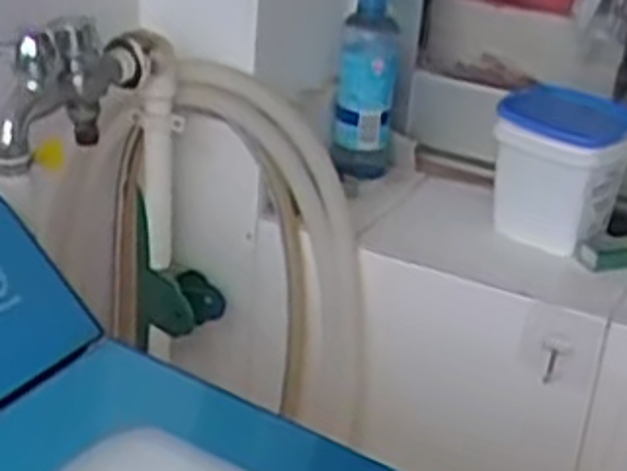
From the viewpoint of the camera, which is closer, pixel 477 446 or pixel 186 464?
pixel 186 464

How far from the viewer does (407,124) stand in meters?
0.94

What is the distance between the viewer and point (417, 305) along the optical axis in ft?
2.71

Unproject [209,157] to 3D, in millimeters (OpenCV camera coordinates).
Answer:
(-79, -59, 850)

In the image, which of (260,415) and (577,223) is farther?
(577,223)

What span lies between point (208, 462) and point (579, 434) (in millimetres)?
355

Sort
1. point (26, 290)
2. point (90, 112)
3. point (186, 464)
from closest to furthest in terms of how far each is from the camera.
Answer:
point (186, 464)
point (26, 290)
point (90, 112)

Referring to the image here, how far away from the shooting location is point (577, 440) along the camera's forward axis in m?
0.82

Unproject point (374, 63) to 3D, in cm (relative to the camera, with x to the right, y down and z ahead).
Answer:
(4.9, -13.8, 89.5)

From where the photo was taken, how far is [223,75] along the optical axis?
80.9 centimetres

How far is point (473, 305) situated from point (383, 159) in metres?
0.18

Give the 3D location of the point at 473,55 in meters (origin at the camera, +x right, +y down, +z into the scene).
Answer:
(0.146, -0.163, 1.011)

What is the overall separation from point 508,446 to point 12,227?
42.2 cm

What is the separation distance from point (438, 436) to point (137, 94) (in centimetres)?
35.5

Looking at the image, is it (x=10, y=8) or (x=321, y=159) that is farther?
(x=10, y=8)

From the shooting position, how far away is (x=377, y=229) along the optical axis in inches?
35.94

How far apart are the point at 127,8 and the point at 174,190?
14.9cm

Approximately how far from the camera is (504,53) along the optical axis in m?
0.99

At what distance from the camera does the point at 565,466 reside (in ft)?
2.74

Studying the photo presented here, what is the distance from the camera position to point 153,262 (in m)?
0.86

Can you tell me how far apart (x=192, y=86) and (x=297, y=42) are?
0.19m

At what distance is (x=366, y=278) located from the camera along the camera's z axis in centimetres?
83.9

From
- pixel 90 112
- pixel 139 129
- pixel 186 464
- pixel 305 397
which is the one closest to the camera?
pixel 186 464
